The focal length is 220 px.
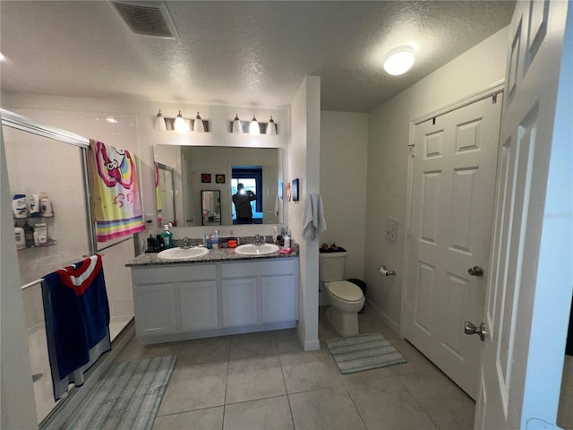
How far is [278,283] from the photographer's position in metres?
2.22

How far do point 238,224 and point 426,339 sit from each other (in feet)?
7.03

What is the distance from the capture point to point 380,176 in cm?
251

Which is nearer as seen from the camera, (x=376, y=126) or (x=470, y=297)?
(x=470, y=297)

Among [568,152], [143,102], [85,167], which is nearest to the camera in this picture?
[568,152]

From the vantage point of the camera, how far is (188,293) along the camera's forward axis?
6.81 feet

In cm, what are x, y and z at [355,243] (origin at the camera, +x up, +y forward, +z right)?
(-36, 284, 89)

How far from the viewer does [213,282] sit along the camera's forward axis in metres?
2.12

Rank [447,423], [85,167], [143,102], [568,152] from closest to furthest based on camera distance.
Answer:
[568,152] < [447,423] < [85,167] < [143,102]

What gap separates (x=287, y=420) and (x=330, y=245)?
1.71 metres

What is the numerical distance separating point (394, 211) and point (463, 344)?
120 cm

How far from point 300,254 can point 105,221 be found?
1.76 meters

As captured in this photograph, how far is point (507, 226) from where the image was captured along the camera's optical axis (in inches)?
25.4

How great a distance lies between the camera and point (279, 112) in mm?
2570

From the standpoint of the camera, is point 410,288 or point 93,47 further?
point 410,288

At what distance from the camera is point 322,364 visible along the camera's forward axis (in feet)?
6.18

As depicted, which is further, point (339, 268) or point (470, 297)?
point (339, 268)

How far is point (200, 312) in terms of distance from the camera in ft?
6.94

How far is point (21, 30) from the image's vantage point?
1301 mm

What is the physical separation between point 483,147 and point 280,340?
7.48 ft

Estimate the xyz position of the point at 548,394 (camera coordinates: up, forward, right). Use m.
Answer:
(-0.30, 0.36, 0.43)

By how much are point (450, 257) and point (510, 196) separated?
50.1 inches

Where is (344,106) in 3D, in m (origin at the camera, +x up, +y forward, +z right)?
(1.22, 2.48, 0.65)
